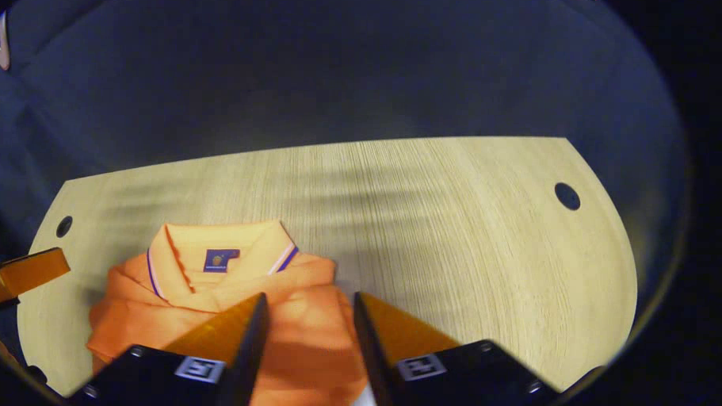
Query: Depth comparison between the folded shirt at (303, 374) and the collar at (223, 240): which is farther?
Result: collar
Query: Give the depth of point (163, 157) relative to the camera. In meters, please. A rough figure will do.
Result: 0.31
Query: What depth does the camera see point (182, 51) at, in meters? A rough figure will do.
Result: 0.17
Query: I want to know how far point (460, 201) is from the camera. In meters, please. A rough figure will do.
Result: 0.30
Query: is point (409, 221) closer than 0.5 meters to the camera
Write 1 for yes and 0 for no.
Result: 1
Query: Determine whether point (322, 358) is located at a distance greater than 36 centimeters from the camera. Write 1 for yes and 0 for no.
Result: 0
